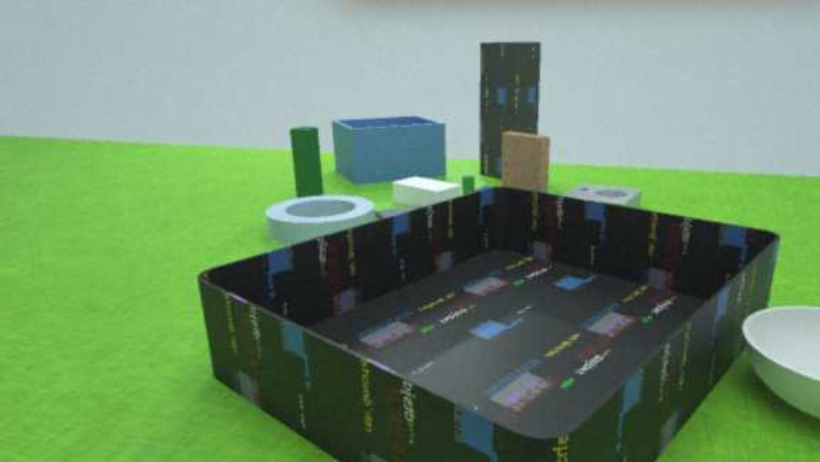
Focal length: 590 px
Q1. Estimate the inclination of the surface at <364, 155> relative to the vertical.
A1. 0 degrees

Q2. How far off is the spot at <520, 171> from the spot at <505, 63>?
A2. 7.5 in

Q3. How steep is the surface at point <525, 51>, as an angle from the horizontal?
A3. 90 degrees

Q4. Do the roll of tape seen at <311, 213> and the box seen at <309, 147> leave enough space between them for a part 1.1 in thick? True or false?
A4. True

